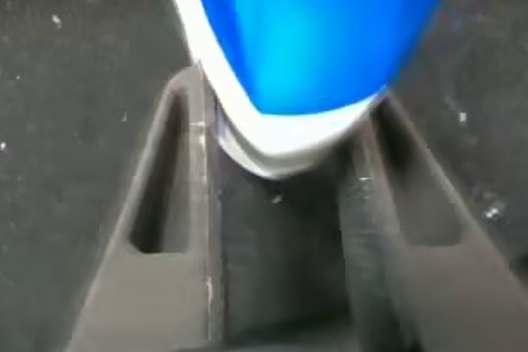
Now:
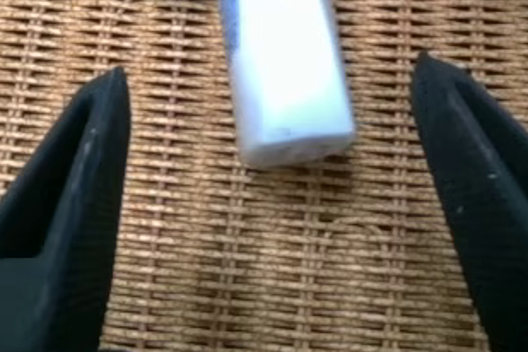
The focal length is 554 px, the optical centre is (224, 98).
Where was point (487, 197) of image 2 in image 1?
on the gripper
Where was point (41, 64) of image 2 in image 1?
out of view
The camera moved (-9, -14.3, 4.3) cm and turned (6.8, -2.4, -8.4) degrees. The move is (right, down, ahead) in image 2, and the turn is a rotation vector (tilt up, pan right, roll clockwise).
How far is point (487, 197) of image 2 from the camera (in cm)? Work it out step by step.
Same point in image 1: it moves with the camera, so can't triangulate
Depth ≈ 9.0 cm
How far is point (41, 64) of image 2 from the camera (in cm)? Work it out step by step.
Same point in image 1: out of view, so can't triangulate
Depth ≈ 20.7 cm
